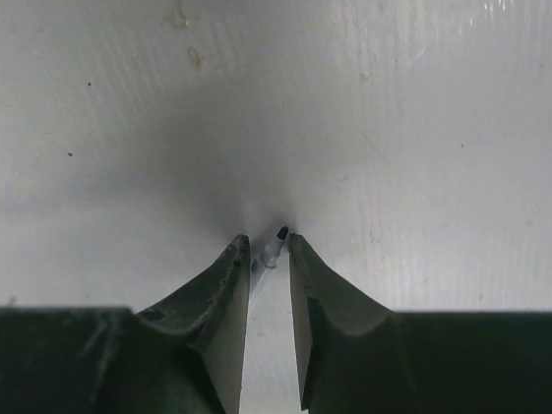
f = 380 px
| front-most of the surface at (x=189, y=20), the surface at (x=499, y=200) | The surface at (x=189, y=20). |
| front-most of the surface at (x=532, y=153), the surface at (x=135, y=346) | The surface at (x=135, y=346). |
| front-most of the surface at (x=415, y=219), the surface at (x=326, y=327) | The surface at (x=326, y=327). |
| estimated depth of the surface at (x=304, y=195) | 0.14m. |
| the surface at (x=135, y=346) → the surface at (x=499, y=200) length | 0.14m. |
